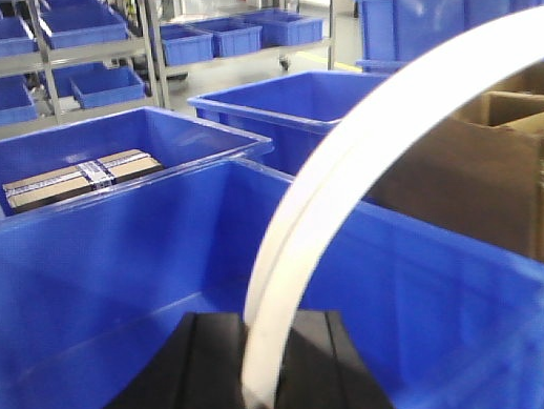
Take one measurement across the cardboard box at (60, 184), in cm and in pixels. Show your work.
True size ≈ 25.4 cm
Endpoints: (8, 199), (153, 158)
Apparent size = √((153 - 8)² + (199 - 158)²) = 151 px
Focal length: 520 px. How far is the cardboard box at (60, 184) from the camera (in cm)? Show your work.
Depth = focal length · true size / apparent size = 520 · 25.4 / 151 = 87.5 cm
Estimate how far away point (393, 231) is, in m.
0.426
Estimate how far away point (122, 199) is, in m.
0.576
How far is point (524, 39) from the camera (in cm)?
10.5
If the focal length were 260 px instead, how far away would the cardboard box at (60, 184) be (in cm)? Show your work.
Depth = focal length · true size / apparent size = 260 · 25.4 / 151 = 43.7 cm
